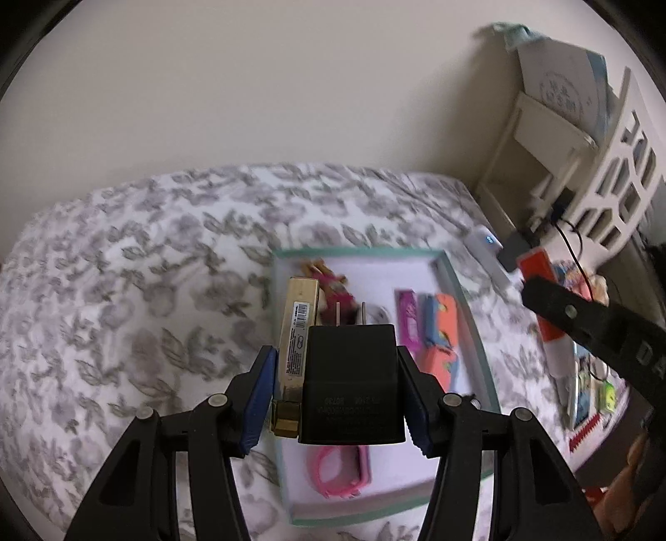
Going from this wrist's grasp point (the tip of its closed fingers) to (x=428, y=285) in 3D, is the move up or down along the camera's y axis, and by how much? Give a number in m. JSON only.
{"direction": "up", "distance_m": 0.036}

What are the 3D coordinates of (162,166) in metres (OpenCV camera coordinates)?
(-0.368, -0.260, 0.421)

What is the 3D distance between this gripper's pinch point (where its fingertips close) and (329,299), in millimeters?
130

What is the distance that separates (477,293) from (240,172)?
0.46 meters

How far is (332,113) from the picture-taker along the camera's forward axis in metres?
0.41

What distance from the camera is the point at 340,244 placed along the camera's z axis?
0.36m

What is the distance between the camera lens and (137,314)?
0.846ft

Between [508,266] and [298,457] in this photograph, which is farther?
[508,266]

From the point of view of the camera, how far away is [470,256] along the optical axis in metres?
0.38

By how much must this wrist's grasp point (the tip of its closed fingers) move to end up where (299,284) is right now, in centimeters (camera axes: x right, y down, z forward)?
(-1.7, -3.6, 0.3)

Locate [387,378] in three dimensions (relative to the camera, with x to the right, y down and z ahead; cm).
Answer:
(2.2, 3.6, 9.4)

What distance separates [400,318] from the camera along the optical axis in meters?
0.29

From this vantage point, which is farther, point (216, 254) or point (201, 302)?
point (216, 254)

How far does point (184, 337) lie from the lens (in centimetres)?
25.4

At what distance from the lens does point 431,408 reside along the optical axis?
73 mm

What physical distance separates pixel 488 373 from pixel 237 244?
361 millimetres

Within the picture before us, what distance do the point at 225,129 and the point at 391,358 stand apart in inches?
19.76

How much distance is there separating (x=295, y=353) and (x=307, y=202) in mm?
333

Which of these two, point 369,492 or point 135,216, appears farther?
point 135,216

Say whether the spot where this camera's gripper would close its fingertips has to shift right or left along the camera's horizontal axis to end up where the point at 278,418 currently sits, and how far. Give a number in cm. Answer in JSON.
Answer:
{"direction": "left", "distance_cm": 2.3}

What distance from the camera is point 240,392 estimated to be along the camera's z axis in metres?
0.08

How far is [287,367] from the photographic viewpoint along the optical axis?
10.9 centimetres

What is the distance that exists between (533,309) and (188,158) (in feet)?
1.92

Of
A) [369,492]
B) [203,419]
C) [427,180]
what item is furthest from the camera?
[427,180]

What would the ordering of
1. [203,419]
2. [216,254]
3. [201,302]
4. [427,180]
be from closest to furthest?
[203,419]
[201,302]
[216,254]
[427,180]

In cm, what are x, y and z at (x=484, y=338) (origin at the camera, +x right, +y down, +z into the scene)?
(20.5, 7.1, 29.6)

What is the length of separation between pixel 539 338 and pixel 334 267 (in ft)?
1.14
